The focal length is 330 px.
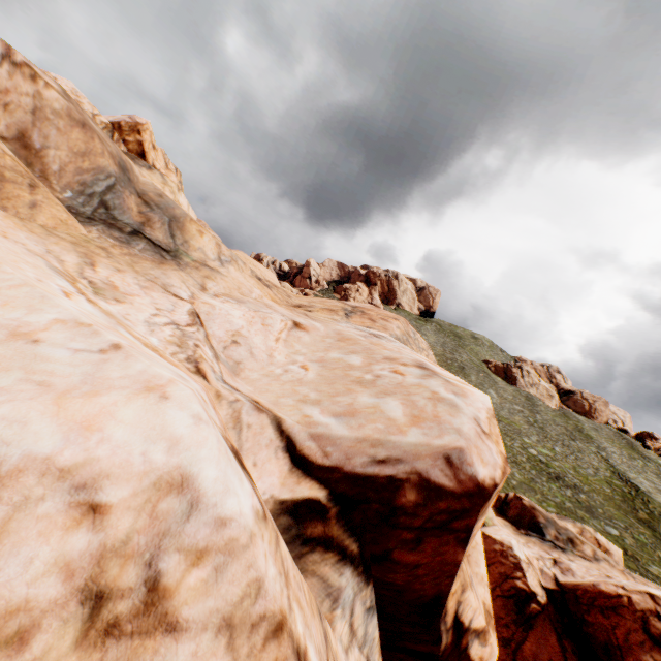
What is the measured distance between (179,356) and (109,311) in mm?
1414

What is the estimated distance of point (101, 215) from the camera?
9.89m

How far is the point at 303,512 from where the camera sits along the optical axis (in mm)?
5445

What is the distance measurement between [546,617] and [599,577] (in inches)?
252

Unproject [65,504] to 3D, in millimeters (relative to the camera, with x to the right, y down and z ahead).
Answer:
(-1886, 1239, 2354)

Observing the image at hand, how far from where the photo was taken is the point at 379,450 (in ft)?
20.2

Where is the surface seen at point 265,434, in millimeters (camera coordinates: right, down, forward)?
(-1141, 1834, 5840)

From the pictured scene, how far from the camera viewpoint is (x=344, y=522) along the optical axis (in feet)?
18.2

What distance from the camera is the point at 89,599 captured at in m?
2.26

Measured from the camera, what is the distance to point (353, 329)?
513 inches

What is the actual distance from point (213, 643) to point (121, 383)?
7.44ft

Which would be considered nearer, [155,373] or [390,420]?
[155,373]

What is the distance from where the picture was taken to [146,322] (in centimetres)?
634

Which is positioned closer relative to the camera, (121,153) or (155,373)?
(155,373)

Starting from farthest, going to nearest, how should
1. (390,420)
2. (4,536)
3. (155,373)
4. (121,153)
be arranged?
(121,153), (390,420), (155,373), (4,536)

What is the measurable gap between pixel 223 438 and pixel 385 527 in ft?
12.6

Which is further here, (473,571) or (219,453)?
(473,571)

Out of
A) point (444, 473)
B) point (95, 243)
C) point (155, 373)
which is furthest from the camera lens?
point (95, 243)

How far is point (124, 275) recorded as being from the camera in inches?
307

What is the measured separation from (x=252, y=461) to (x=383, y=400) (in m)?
3.21

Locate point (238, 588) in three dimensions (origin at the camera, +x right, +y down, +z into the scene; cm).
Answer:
(-80, 224, 288)

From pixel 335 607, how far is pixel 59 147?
1310 centimetres

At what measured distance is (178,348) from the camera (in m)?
6.12
